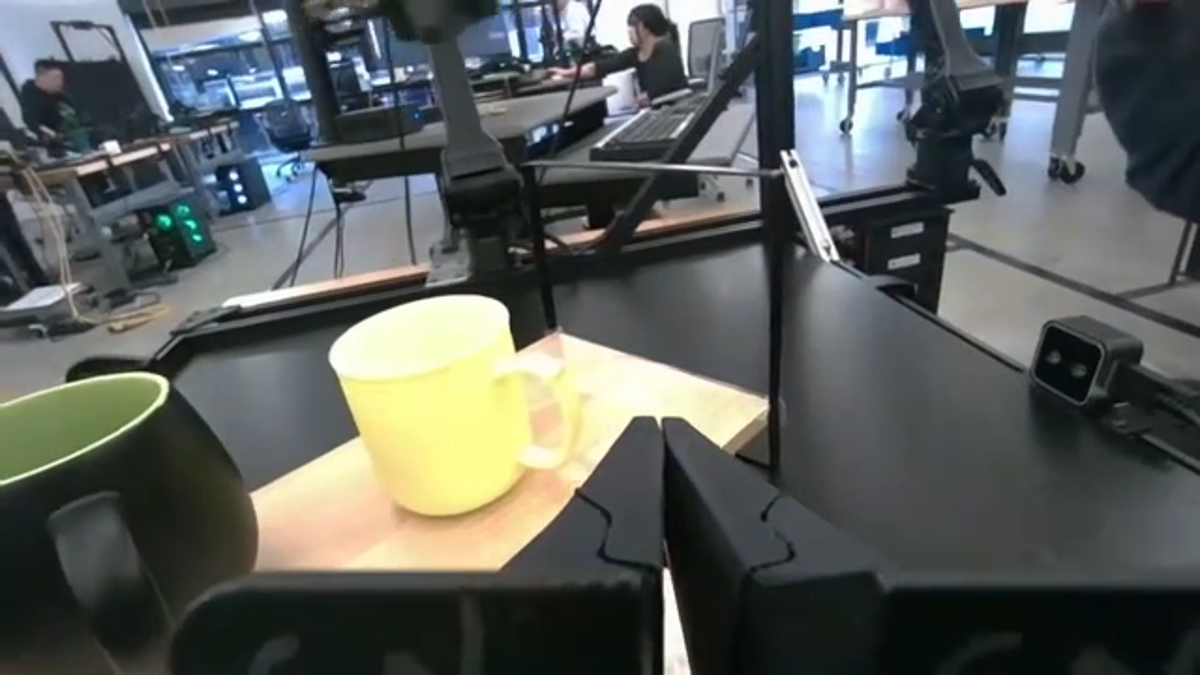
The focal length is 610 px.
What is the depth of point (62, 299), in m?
3.512
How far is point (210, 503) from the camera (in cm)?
24.5
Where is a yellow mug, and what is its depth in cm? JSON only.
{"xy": [432, 368], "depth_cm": 26.6}
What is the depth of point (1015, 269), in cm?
245.9
